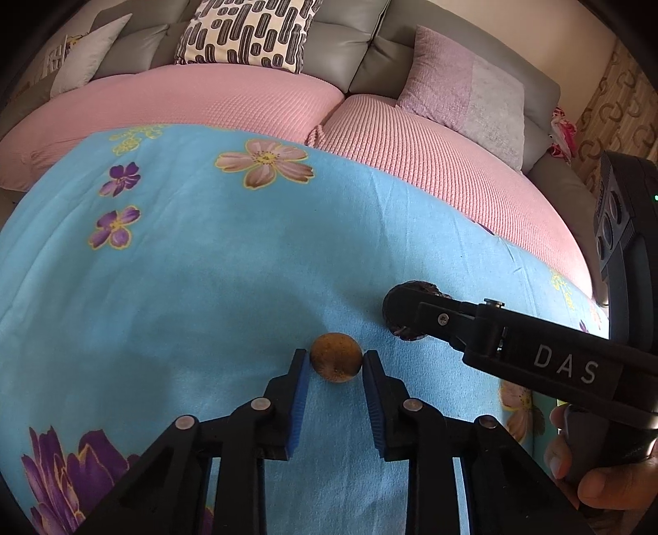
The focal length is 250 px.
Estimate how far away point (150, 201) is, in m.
0.14
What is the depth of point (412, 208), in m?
0.22
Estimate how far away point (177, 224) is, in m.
0.14
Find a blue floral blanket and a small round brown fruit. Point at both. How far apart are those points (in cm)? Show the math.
Blue floral blanket: at (170, 264), depth ≈ 12.7 cm
Small round brown fruit: at (337, 357), depth ≈ 11.8 cm
Offset across the image ≈ 11.0 cm
Depth offset = 12.7 - 11.8 = 0.9 cm
Total distance = √(offset across the image² + depth offset²) = √(11.0² + 0.9²) = 11.0 cm
